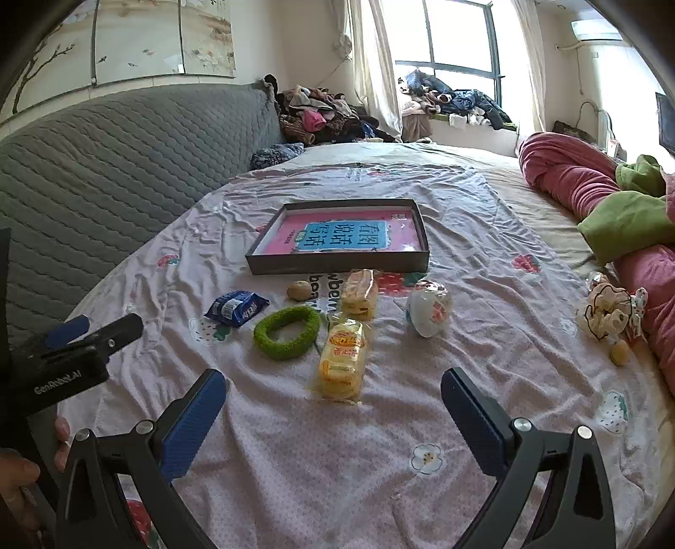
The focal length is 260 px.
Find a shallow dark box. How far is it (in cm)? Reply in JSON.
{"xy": [327, 262], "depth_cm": 40.0}
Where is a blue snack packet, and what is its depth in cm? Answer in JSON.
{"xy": [235, 307], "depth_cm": 32.2}
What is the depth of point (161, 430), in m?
0.061
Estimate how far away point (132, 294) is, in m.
0.406
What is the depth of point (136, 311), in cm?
37.1
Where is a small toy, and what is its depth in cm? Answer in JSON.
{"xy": [296, 347], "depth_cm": 27.0}
